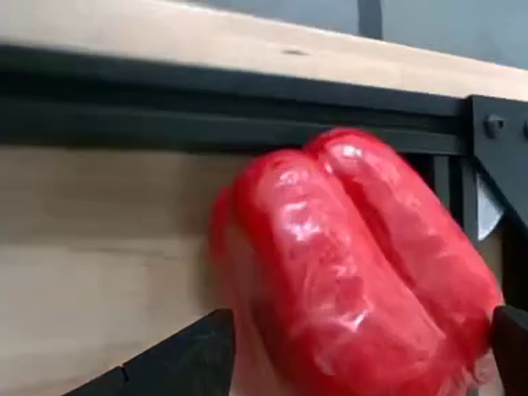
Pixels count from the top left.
- Numbering the items starting from the image's left edge, which gets number 1, the frame rail at (182, 117) or the red pepper at (352, 298)?
= the frame rail
- Measuring x from the photo's centre, increasing to the left, is the red pepper at (352, 298)'s horizontal error negative or positive?
= negative
